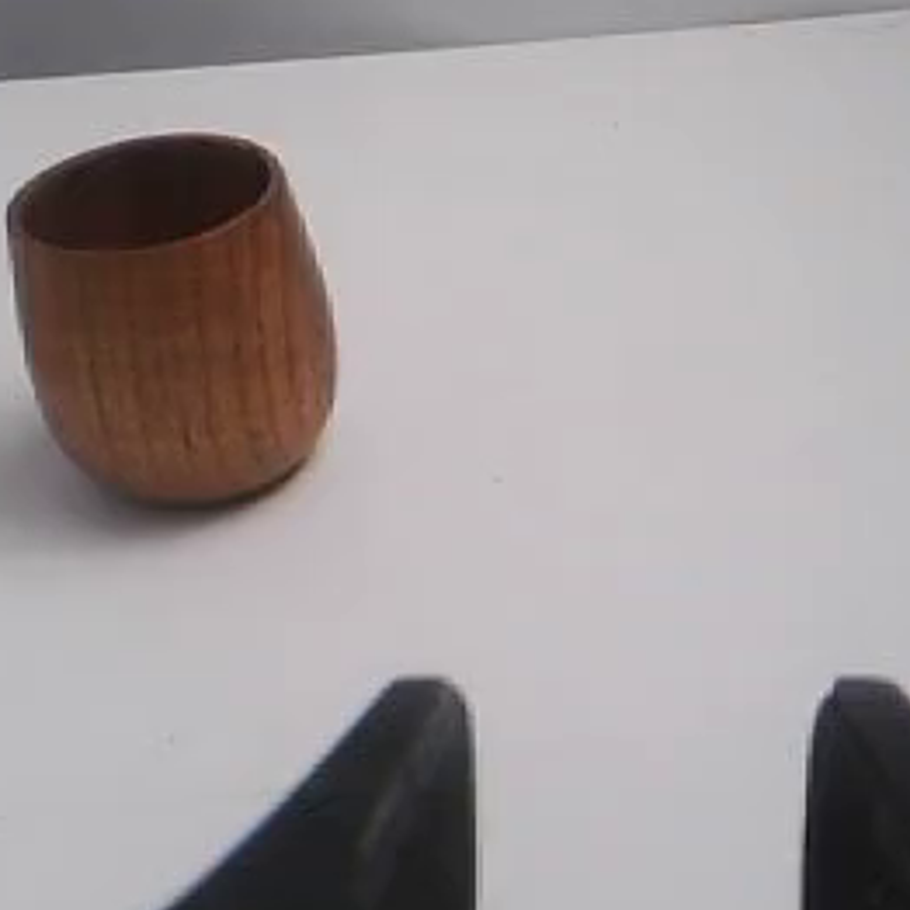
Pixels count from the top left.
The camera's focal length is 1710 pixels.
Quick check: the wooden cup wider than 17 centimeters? no
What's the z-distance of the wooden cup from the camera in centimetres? The wooden cup sits 39.7 centimeters from the camera.
